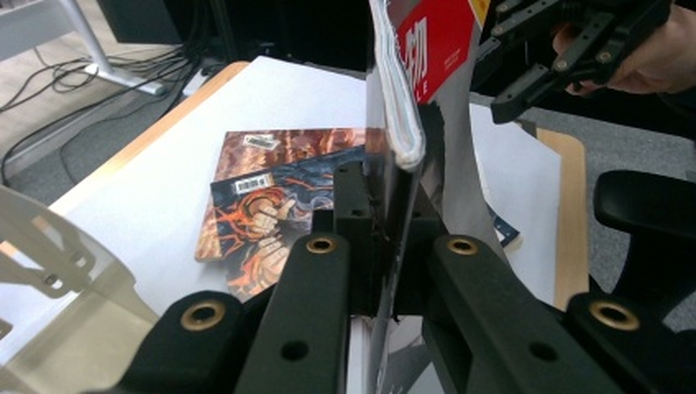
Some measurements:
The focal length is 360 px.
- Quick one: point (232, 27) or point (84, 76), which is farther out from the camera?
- Point (84, 76).
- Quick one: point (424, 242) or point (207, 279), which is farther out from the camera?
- Point (207, 279).
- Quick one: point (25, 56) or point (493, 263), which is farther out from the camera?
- Point (25, 56).
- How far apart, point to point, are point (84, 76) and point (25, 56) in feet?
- 1.6 feet.
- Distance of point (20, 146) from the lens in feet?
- 4.8 feet.
